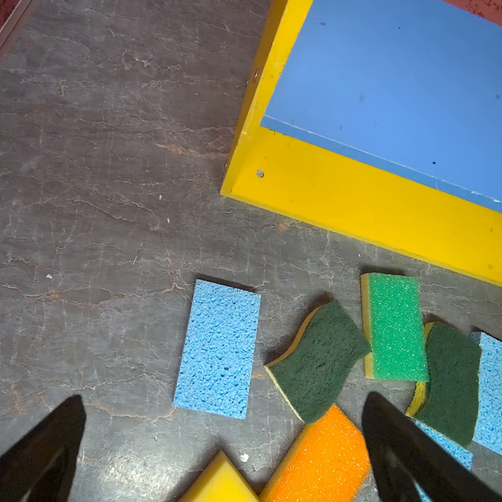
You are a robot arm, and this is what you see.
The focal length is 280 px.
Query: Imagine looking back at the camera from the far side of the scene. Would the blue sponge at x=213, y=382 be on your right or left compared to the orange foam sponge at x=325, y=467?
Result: right
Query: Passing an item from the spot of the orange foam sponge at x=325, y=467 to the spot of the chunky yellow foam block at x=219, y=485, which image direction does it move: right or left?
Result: left
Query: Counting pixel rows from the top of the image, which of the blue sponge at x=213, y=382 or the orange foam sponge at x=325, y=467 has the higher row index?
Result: the orange foam sponge
